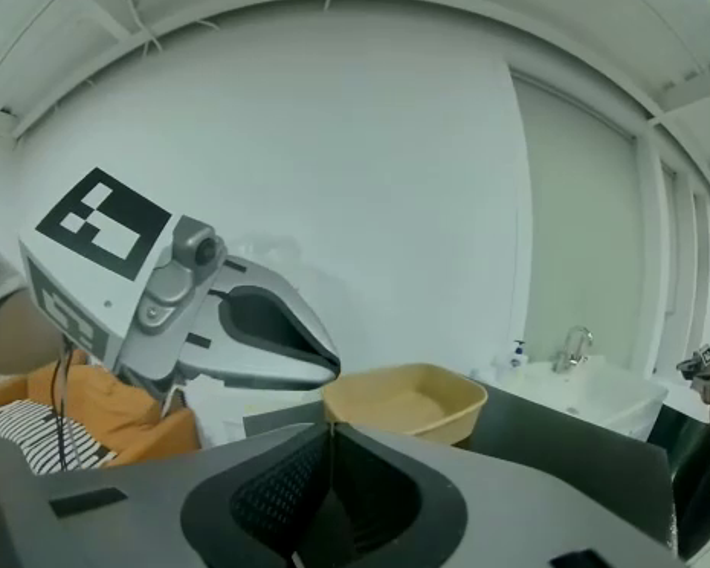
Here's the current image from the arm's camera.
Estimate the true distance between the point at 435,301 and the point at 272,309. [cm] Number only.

83.6

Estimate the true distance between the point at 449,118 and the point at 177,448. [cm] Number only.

190.4

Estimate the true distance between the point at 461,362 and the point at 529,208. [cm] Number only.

75.8

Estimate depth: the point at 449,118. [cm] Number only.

88.2

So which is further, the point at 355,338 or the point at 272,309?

point at 355,338

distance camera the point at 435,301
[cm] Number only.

90.4

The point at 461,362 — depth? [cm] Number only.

91.7

